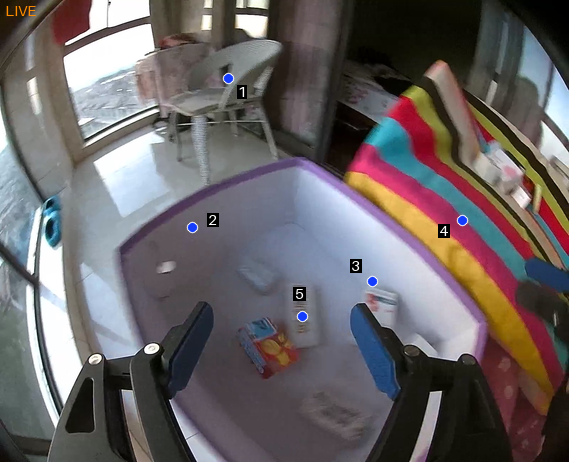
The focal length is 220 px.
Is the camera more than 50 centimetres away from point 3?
No

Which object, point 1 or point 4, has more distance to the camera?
point 1

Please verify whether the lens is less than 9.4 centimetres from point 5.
No

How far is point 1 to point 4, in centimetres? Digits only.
145.7

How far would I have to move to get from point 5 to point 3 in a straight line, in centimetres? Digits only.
10.3

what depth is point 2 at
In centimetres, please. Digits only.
22.4

